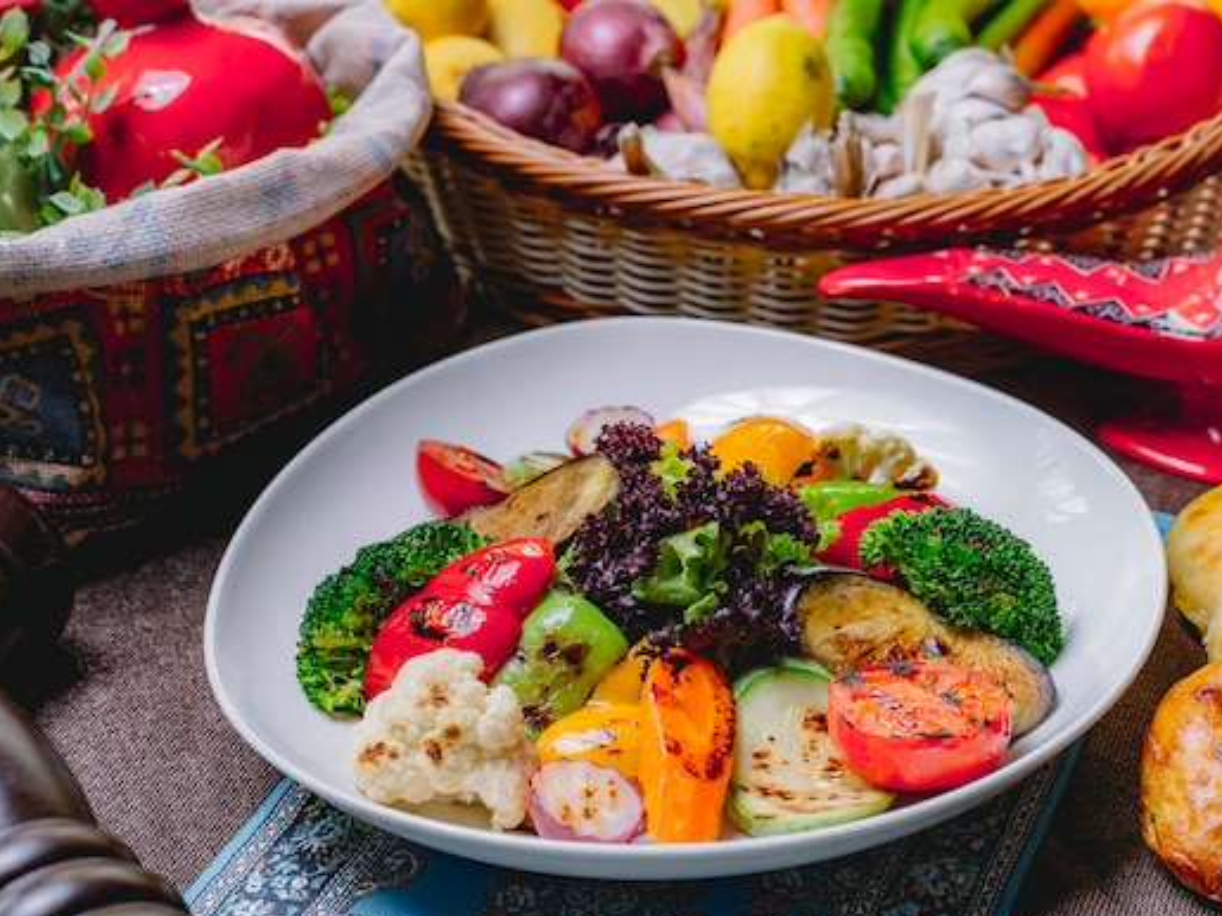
the red decorative vessel or the broccoli floret at (x=971, y=575) farther away = red decorative vessel
est. length of the white plate (millimeters) = 292
length of the broccoli floret at (x=971, y=575) (millimeters) = 61
length (the eggplant slice at (x=909, y=634)) (millimeters) = 77
which nearer the eggplant slice at (x=909, y=634) vs the white plate = eggplant slice
